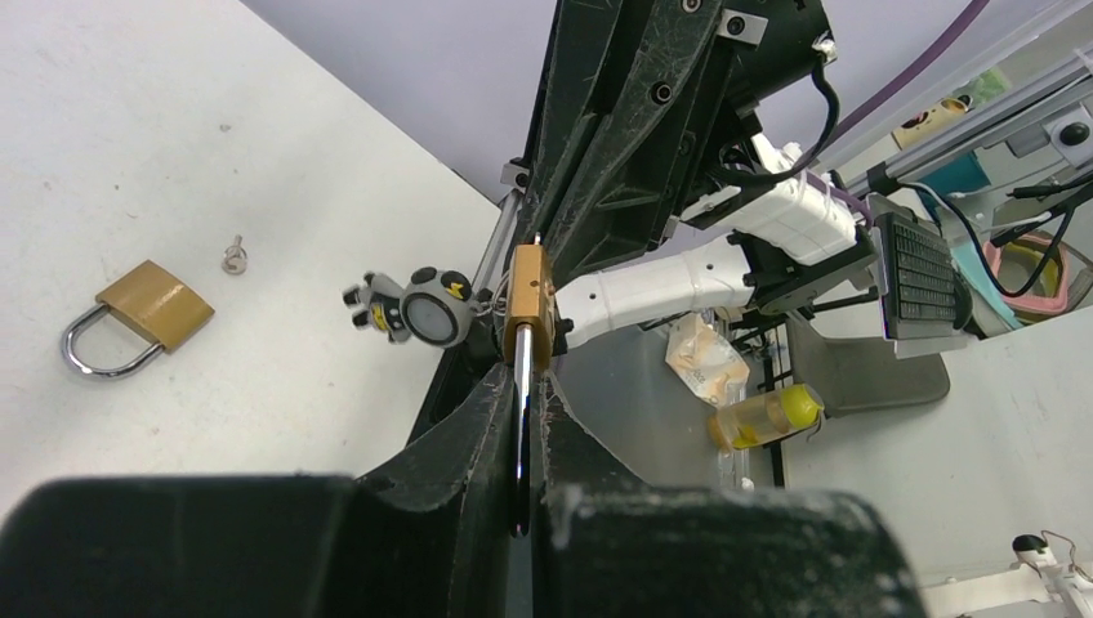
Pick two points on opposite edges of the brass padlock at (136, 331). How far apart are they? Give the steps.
Actual size ~ 6.2 cm
Endpoints: (102, 292), (157, 355)
Apparent size = sqrt((157 - 102)**2 + (355 - 292)**2) = 84 px
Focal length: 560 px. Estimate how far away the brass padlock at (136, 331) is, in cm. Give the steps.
Distance from the camera = focal length * actual size / apparent size = 560 * 6.2 / 84 = 41.3 cm
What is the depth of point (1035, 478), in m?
1.882
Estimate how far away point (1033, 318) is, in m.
2.168
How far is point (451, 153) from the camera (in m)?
0.820
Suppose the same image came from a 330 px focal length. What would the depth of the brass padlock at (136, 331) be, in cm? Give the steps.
Distance from the camera = focal length * actual size / apparent size = 330 * 6.2 / 84 = 24.4 cm
